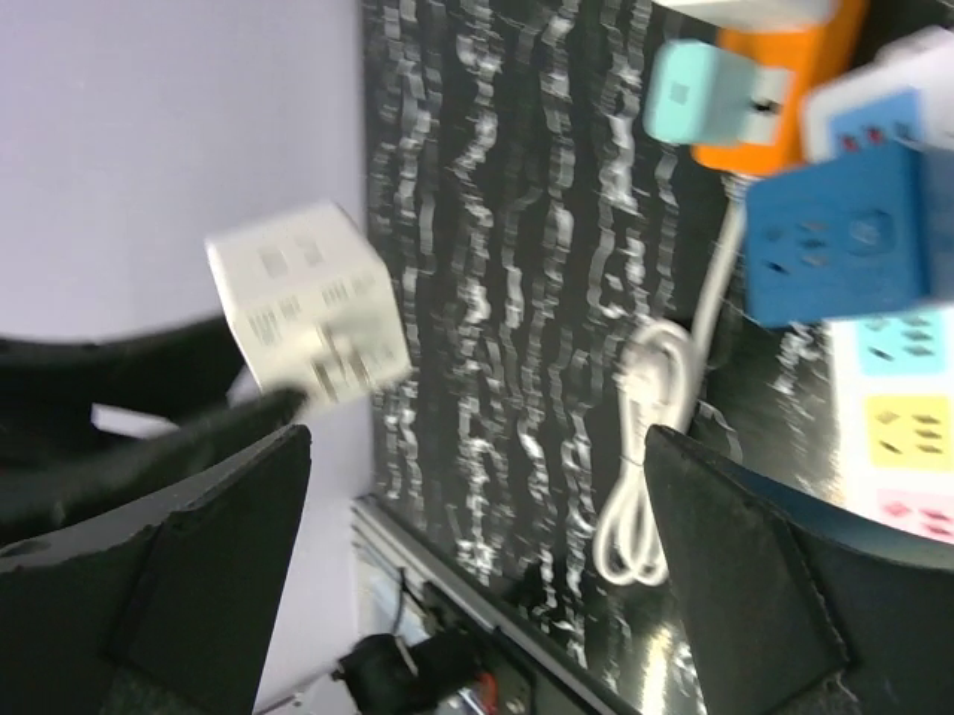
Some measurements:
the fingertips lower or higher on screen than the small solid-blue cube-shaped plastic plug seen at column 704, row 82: Lower
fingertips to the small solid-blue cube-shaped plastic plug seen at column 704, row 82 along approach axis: 18.1 centimeters
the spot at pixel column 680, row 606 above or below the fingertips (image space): Below
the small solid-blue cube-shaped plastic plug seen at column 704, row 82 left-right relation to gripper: Right
